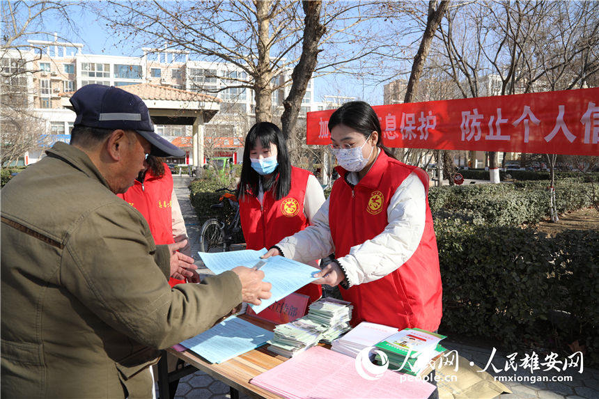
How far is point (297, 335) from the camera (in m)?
1.78
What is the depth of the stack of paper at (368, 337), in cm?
176.6
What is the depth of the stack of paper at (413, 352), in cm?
159.2
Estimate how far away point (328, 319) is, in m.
1.89
